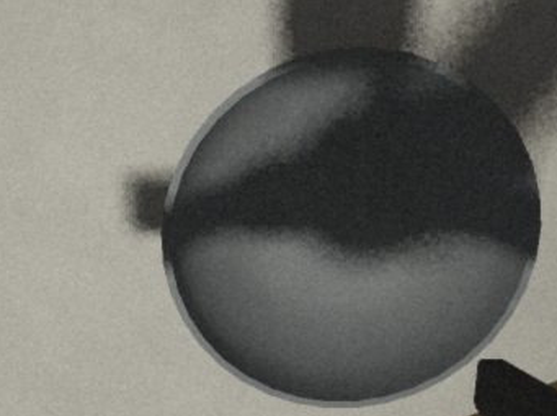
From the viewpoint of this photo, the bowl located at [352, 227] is 208 mm away.
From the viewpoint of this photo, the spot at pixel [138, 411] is 225 mm away.
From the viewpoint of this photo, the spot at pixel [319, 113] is 190 mm away.
